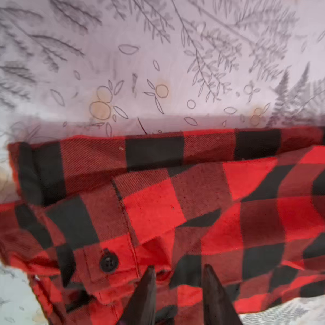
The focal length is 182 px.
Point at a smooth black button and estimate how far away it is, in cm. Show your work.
Position in the image: (109, 261)
Edges: (104, 272), (114, 253)
Size in pixels = √((114 - 104)² + (272 - 253)²) = 21 px
True size ≈ 1.5 cm
Depth = focal length × true size / size in pixels = 182 × 1.5 / 21 = 13.0 cm
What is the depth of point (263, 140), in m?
0.141
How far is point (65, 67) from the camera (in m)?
0.101
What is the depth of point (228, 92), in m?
0.129
